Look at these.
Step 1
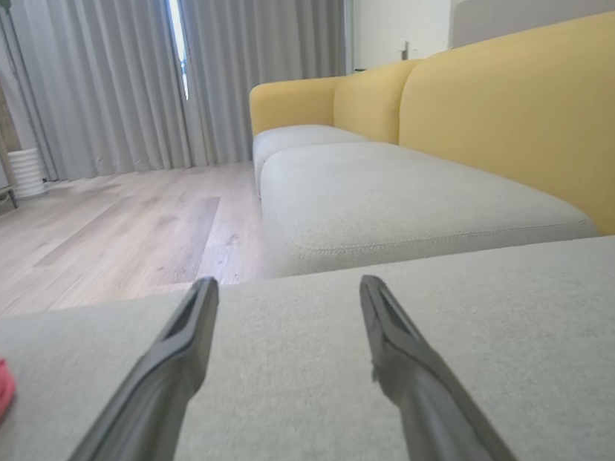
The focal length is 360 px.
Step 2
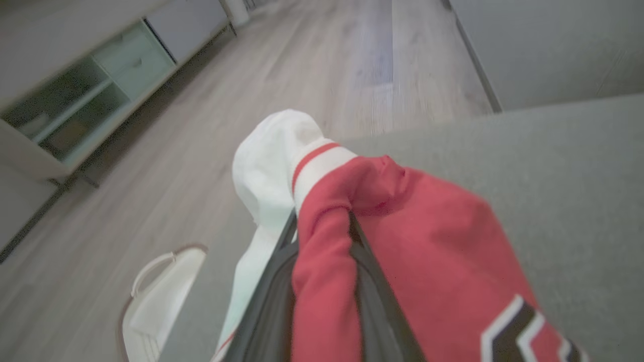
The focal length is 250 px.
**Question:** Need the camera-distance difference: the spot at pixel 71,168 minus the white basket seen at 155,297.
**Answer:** Looks like 0.60 meters.

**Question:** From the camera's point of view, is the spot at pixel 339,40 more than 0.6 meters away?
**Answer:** yep

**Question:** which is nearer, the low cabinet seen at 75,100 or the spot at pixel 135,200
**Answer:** It looks like the spot at pixel 135,200 is nearer.

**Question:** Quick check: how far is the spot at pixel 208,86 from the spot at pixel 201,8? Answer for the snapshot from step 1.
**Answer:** It comes to 0.62 meters.

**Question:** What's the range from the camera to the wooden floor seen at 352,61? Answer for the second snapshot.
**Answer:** It's 1.24 meters away.

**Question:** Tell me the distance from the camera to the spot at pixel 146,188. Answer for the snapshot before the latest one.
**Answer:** About 2.72 meters.

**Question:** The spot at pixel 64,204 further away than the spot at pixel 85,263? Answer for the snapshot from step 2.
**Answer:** yep

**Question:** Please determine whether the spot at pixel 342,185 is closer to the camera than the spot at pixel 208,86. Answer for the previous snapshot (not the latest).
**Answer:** yep

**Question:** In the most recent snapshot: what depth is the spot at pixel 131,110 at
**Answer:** It's about 1.43 meters away.

